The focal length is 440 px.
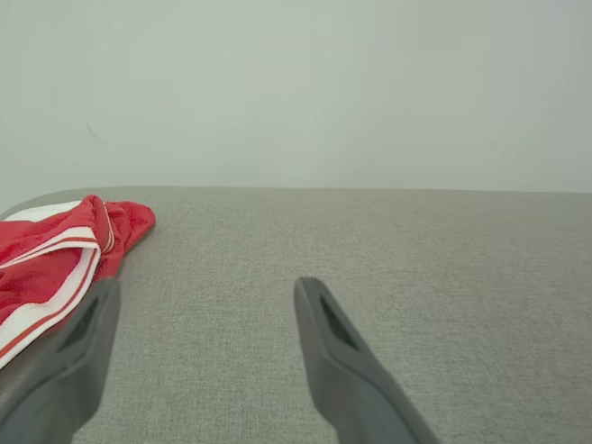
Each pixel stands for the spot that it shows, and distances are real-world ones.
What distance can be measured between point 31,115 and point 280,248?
1.486 ft

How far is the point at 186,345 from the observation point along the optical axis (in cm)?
24.7

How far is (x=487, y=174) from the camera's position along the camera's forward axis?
0.677 metres

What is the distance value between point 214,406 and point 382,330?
111 mm

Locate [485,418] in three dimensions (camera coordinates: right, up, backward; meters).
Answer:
(0.090, -0.095, -0.229)

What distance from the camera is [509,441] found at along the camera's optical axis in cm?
22.0

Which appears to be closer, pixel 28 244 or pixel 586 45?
pixel 28 244

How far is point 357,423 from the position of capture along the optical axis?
0.072 m

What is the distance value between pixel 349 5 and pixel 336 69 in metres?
0.073

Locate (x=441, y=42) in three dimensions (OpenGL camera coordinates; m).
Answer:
(0.173, 0.218, -0.591)

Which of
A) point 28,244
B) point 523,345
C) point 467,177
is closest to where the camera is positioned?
point 28,244

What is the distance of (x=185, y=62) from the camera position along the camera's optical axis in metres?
0.564

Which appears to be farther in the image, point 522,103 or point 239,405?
point 522,103

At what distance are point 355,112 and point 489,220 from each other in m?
0.262

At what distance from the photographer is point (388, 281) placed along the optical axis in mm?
317

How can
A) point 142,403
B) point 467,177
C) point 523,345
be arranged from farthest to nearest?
point 467,177
point 523,345
point 142,403

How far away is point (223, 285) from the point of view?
0.299m

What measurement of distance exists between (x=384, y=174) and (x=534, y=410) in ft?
1.486

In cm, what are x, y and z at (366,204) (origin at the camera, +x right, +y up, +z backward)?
(6.3, 1.6, -43.6)

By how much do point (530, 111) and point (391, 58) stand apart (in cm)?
19.7

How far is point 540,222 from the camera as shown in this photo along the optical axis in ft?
1.365

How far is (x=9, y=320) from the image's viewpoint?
21.1 centimetres

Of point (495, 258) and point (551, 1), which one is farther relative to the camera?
point (551, 1)
